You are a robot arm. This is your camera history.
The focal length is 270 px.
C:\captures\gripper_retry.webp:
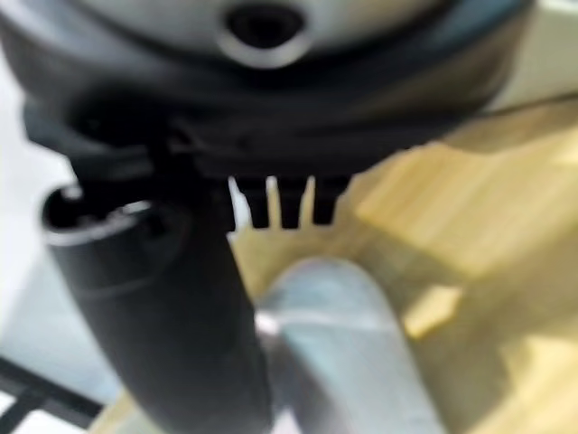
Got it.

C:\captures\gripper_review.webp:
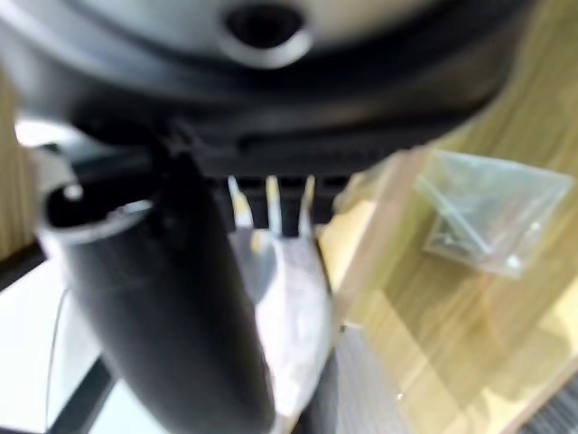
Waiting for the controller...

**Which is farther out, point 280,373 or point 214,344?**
point 280,373

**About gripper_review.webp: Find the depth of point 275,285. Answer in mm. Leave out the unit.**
166

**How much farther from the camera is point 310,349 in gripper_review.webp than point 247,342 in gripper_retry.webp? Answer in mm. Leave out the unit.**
63

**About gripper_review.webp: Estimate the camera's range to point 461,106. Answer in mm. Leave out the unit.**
53

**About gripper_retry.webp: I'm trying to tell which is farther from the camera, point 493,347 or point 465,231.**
point 465,231

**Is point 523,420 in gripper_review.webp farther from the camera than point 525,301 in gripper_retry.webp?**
Yep

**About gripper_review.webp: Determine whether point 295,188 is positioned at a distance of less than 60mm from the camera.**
Nope

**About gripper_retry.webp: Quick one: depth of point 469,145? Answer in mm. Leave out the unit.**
178

